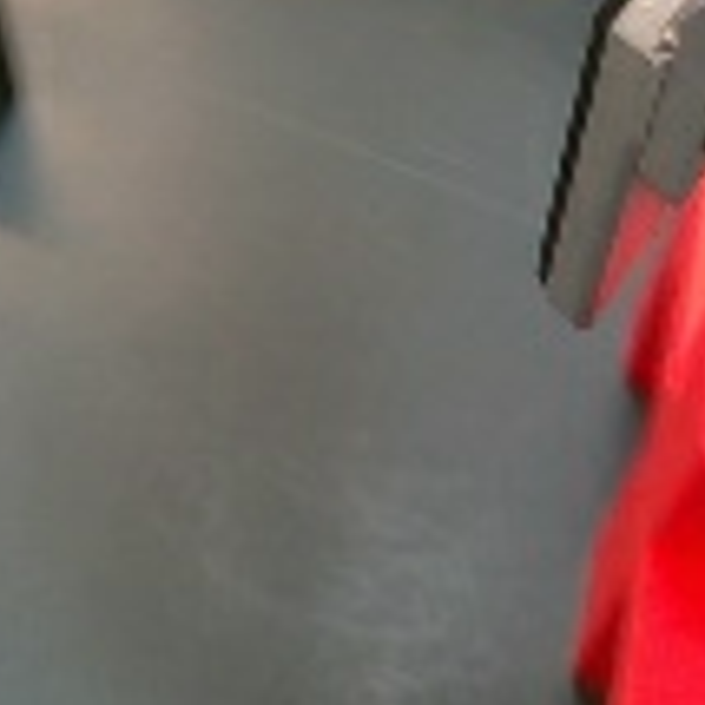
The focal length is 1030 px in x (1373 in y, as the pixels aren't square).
Length of the straight line joining the spot at x=504, y=675 and the spot at x=444, y=141? I need it in centimeters. Reply in plain English.
Answer: It comes to 13.6 cm.
Judging from the image, how far is the spot at x=299, y=675 from the spot at x=589, y=523? I need it in centimeters. Reply in plain English.
Answer: That's roughly 8.9 cm.
In this image, which is closer: the spot at x=504, y=675 or the spot at x=220, y=29? Reply in plain English.
Answer: It's the spot at x=504, y=675.
Work out how far the spot at x=392, y=444 is from the camera's viewpoint. I need it in centimeters. Reply in plain English.
Answer: 30.6 cm from the camera.
What is the depth value of the spot at x=589, y=523? I need it in centimeters. Reply in plain English.
Answer: It's roughly 30.1 cm from the lens.
Are the camera and the spot at x=444, y=141 separated by more than 70 cm? Yes or no?
Answer: no
